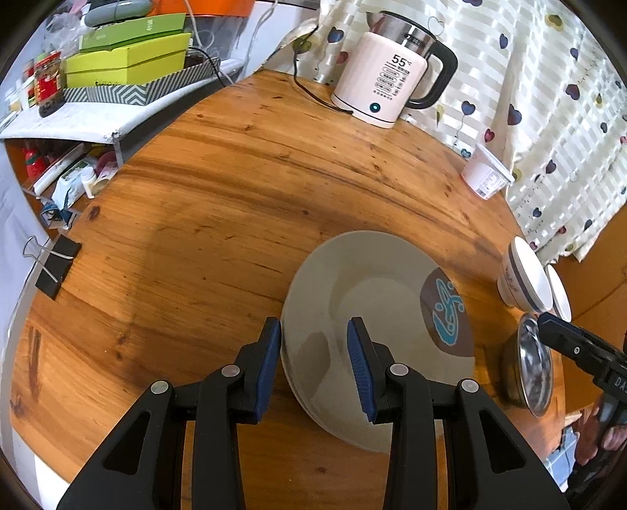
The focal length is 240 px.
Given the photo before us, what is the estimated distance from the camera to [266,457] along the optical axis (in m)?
0.104

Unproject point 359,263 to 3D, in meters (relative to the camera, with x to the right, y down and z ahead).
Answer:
(0.033, 0.000, 0.162)

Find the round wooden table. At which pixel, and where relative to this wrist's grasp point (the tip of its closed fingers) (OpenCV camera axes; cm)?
(220, 220), offset (-7.2, -6.8, 4.8)

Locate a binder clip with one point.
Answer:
(55, 267)

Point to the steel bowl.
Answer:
[529,369]

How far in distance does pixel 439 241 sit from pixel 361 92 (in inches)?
12.26

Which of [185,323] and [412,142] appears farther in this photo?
[412,142]

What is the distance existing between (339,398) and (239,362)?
57 millimetres

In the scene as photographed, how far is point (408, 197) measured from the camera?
289 mm

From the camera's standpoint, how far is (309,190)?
0.229 metres

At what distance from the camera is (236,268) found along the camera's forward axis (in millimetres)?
162

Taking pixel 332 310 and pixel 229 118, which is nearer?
pixel 332 310

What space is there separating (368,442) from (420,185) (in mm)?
336

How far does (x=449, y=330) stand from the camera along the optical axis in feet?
0.520

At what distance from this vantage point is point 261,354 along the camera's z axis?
89 millimetres

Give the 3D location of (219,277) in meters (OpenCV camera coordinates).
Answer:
(-0.063, 0.010, 0.155)

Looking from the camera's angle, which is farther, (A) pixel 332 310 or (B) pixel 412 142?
(B) pixel 412 142

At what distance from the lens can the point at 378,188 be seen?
0.273 meters

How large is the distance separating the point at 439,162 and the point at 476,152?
91 mm

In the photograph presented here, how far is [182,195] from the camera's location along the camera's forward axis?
17.9cm
